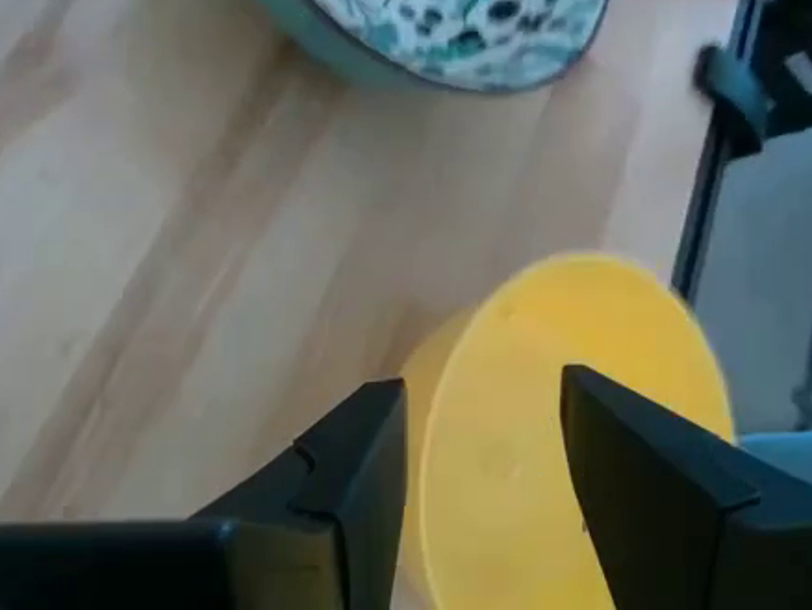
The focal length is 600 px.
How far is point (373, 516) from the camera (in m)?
0.073
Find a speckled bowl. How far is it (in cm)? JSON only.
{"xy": [453, 15], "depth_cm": 19.0}
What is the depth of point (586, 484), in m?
0.093
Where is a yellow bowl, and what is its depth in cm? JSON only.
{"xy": [516, 544], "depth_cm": 18.4}
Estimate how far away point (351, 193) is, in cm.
17.9
